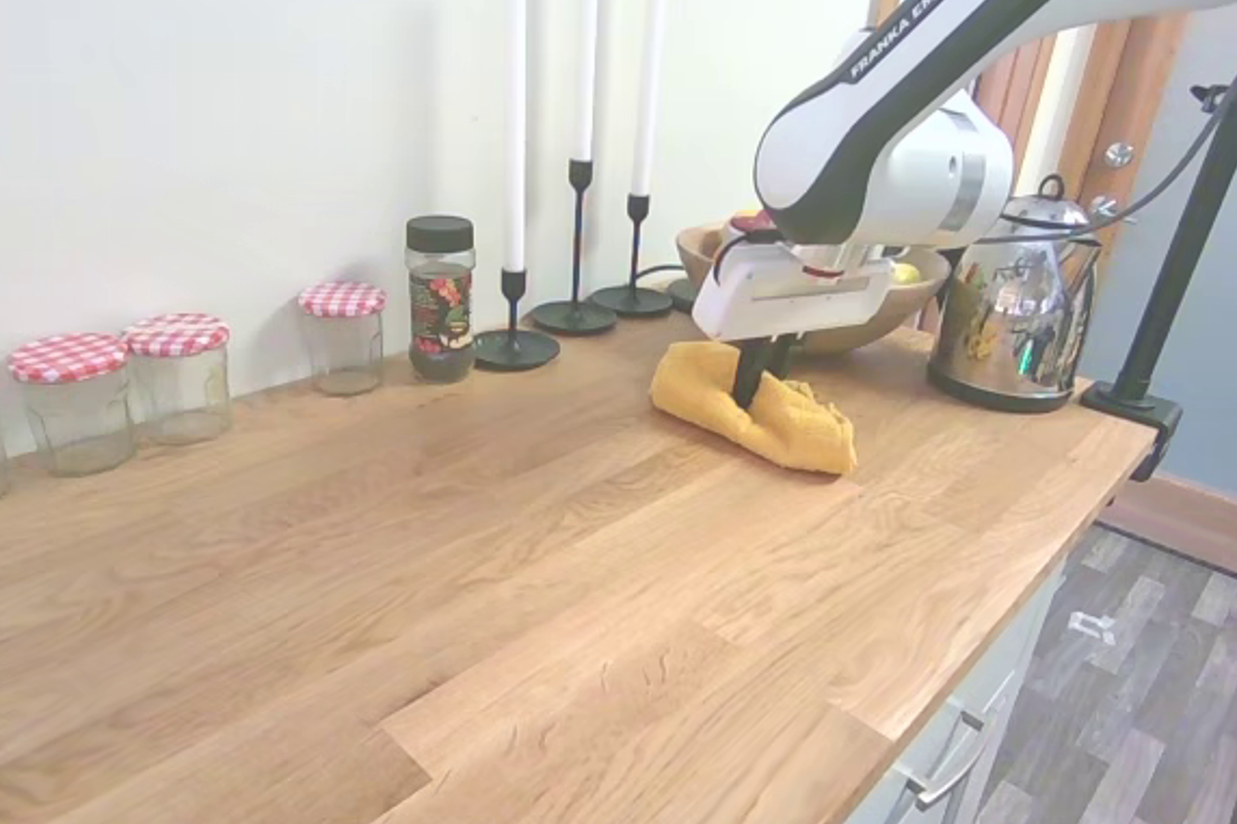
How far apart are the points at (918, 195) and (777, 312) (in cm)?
19.1
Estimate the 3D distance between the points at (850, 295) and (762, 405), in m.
0.130
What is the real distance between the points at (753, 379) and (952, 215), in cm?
25.7
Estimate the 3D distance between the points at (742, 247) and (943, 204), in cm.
16.0
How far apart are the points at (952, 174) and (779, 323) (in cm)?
21.1
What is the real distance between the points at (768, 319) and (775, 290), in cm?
2.6
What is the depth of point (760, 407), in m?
0.808
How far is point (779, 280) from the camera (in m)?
0.695
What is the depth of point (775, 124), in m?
0.560
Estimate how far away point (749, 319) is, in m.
0.706
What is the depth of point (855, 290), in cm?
75.5
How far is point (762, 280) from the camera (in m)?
0.684
